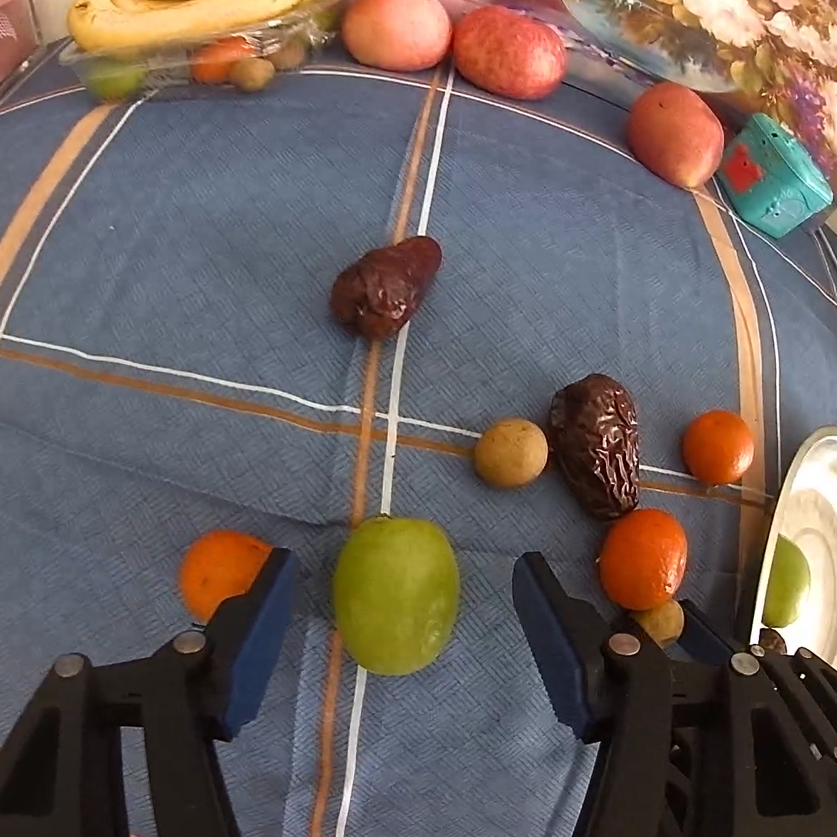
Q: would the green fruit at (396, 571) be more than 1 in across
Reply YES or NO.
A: YES
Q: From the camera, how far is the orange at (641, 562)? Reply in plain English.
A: Close to 5.3 in.
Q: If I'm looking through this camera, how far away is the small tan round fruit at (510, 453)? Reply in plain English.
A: Depth: 5.7 in.
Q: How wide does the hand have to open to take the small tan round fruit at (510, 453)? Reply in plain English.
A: 1.0 in
